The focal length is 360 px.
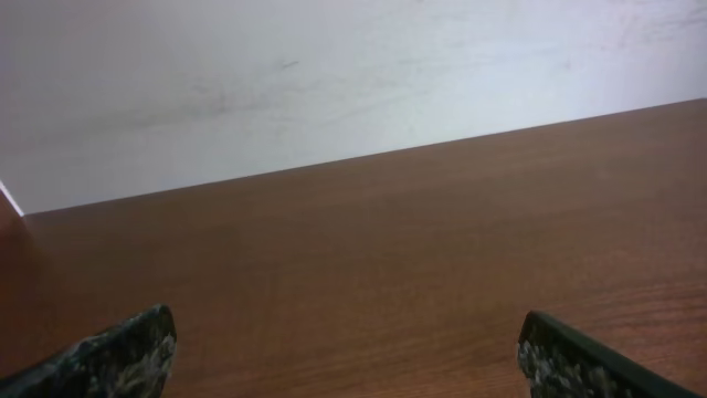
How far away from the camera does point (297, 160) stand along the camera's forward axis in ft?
2.057

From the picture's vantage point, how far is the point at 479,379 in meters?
0.252

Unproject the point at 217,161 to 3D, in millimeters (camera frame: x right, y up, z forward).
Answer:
(-236, 65, 616)

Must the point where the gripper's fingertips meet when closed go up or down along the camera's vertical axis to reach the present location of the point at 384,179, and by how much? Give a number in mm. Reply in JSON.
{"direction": "up", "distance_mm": 64}

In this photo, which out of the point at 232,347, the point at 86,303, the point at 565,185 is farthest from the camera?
the point at 565,185

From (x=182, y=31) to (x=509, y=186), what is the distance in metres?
0.512

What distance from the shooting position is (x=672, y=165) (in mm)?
461

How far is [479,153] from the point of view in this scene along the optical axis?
575 mm

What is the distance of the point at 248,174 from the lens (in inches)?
24.88

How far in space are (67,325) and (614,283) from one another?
20.73 inches

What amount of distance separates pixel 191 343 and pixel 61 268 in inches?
10.99

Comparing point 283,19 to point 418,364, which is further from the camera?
point 283,19

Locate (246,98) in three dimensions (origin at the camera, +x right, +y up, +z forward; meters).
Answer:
(-0.171, 0.161, 0.571)

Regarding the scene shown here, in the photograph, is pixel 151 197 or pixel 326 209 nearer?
pixel 326 209

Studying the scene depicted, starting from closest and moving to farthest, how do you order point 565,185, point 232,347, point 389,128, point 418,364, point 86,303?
point 418,364
point 232,347
point 86,303
point 565,185
point 389,128

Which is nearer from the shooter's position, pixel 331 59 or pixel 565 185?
pixel 565 185

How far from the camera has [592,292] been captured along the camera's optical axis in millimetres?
303

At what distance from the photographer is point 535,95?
60.7 centimetres

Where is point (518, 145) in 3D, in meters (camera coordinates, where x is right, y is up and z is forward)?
(0.266, 0.088, 0.578)

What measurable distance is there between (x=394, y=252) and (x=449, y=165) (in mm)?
221

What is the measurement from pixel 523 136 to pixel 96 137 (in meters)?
0.707

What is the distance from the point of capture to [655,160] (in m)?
0.475

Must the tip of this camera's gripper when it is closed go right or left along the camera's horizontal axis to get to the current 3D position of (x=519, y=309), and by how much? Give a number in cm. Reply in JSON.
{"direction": "right", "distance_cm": 14.0}

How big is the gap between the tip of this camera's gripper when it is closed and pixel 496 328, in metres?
0.234

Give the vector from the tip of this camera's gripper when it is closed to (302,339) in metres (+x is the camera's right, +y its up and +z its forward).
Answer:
(-0.044, -0.086, 0.211)

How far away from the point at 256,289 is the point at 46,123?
1.582 ft

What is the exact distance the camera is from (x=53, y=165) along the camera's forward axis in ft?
1.955
